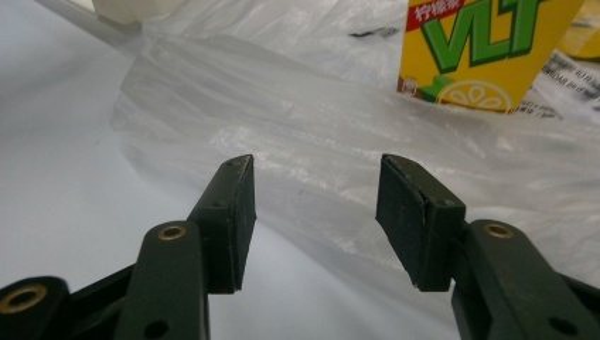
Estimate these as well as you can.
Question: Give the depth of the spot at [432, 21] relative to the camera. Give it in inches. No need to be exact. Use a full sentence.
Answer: The camera sees the spot at [432, 21] at a depth of 6 inches.

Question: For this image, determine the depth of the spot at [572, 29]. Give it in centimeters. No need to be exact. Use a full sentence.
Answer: In this image, the depth of the spot at [572, 29] is roughly 19 centimeters.

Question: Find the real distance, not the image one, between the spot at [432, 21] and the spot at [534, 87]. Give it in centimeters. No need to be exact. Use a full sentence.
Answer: As the crow flies, the spot at [432, 21] to the spot at [534, 87] is 8 centimeters.

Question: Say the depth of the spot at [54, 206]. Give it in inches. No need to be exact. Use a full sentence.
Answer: The camera is separated from the spot at [54, 206] by 8 inches.

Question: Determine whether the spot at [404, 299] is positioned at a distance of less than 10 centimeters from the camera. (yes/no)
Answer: No

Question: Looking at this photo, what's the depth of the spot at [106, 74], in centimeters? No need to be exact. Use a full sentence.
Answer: The z-distance from the camera to the spot at [106, 74] is 28 centimeters.

